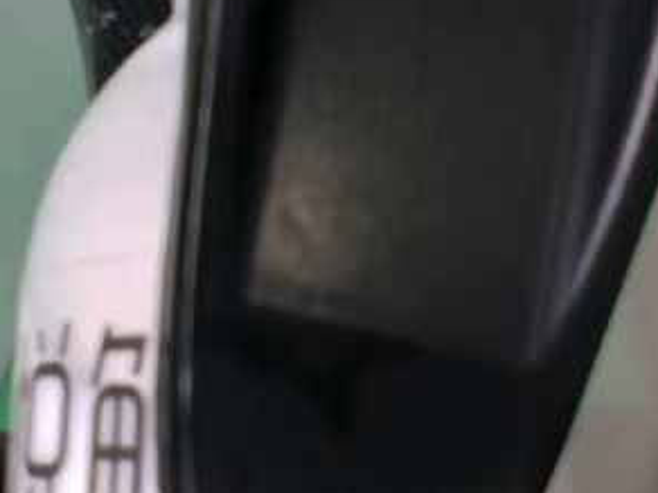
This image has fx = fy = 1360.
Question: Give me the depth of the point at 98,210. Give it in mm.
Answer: 99 millimeters

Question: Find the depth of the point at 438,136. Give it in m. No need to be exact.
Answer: 0.08 meters

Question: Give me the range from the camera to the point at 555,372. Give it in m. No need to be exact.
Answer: 0.08 meters

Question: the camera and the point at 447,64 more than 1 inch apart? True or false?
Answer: true

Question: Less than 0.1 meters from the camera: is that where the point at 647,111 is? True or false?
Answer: true

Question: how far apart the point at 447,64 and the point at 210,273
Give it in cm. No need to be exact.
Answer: 2 centimeters

